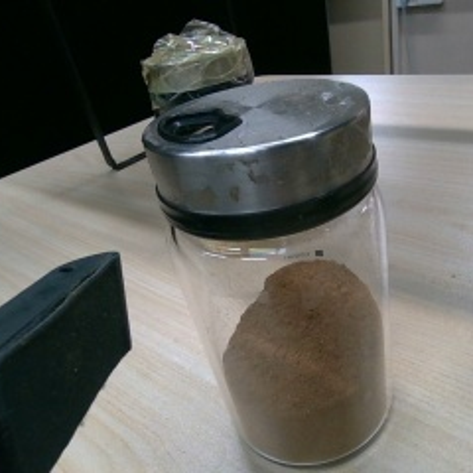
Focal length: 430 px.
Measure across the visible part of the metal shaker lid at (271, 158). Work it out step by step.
True size ≈ 4.9 cm
Edge pixels: (154, 178), (371, 142)
Apparent size = √((371 - 154)² + (178 - 142)²) = 220 px
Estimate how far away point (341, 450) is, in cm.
13.5
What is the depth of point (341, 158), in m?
0.089
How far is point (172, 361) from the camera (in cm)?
18.7
